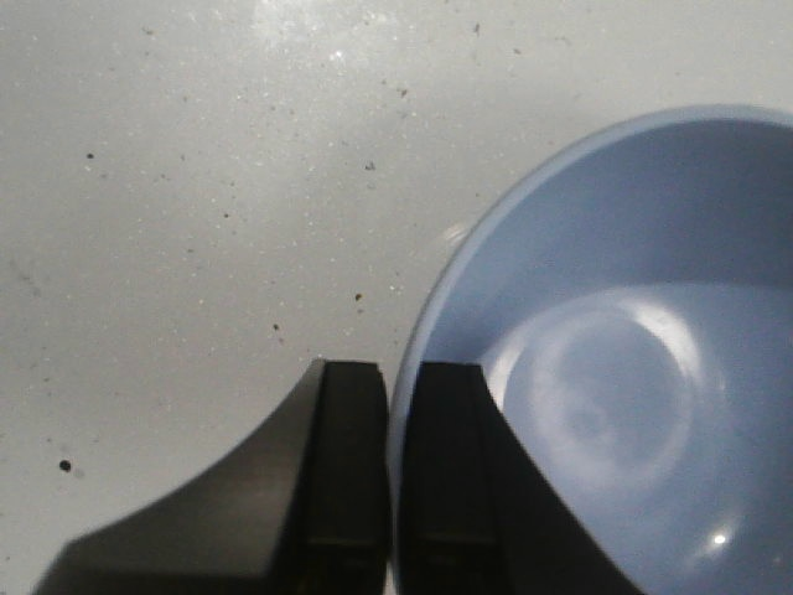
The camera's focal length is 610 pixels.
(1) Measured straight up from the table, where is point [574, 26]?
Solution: Its height is 0.0cm.
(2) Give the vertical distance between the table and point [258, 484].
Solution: Its height is 9.6cm.
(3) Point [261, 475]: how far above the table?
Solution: It's 9.4cm up.
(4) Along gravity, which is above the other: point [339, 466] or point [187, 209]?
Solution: Point [339, 466] is higher.
